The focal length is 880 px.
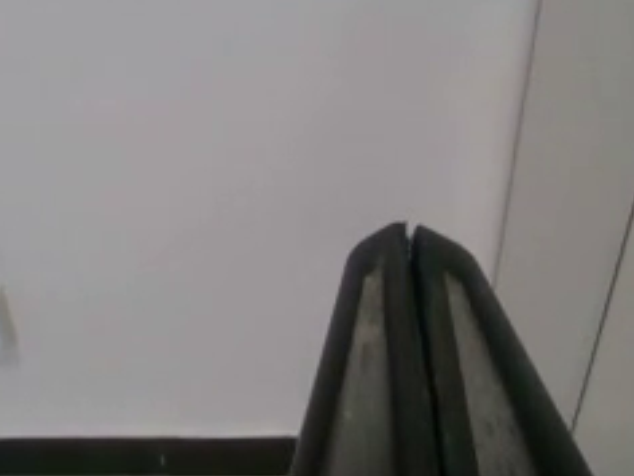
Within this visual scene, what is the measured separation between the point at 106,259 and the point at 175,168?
0.126m

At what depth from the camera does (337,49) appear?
718 millimetres

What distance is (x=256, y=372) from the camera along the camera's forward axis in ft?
3.049

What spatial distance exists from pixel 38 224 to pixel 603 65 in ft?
1.697

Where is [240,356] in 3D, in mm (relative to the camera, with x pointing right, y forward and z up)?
(-81, 915, -125)

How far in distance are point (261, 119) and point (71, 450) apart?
0.472 meters

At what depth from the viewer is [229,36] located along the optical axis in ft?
2.338

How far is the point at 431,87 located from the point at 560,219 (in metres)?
0.173

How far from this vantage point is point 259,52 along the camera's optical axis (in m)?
0.720

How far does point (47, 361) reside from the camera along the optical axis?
36.11 inches

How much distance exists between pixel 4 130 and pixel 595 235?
494 mm

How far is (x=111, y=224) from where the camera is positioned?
81.4 cm

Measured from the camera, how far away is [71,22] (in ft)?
2.311

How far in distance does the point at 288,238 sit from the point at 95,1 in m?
0.267

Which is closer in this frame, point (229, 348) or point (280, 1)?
point (280, 1)

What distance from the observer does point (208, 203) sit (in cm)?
80.3

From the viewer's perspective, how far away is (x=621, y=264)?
0.515m

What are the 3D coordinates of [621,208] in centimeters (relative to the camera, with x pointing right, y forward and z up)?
(17.7, 50.9, 1.7)

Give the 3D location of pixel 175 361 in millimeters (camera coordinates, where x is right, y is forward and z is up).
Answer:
(-148, 919, -131)
